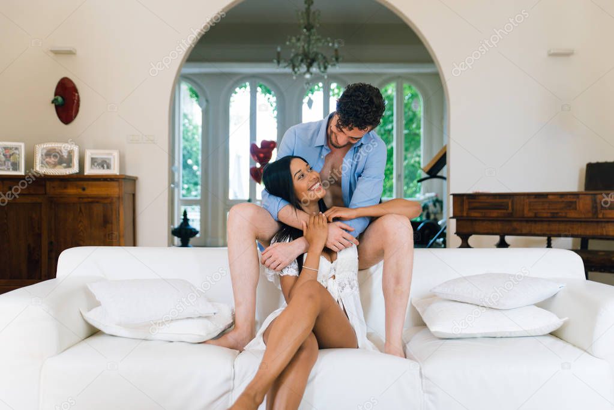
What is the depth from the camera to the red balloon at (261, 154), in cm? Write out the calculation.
Edges: (250, 146), (276, 146)
True size parallel to the image plane ≈ 23.8 cm
Size in the image = 276 - 250 = 26 px
Focal length ≈ 530 px
Depth = focal length · true size / size in the image = 530 · 23.8 / 26 = 485.2 cm
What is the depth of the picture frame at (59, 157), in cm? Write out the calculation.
Edges: (34, 158), (79, 158)
True size parallel to the image plane ≈ 36.9 cm
Size in the image = 79 - 34 = 45 px
Depth = focal length · true size / size in the image = 530 · 36.9 / 45 = 434.6 cm
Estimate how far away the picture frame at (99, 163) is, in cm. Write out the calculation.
Edges: (84, 162), (119, 162)
True size parallel to the image plane ≈ 29.0 cm
Size in the image = 119 - 84 = 35 px
Depth = focal length · true size / size in the image = 530 · 29.0 / 35 = 439.1 cm
